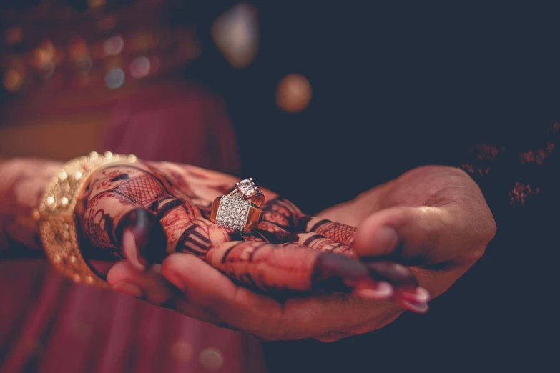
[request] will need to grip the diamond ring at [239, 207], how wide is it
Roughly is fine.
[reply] About 2 centimeters.
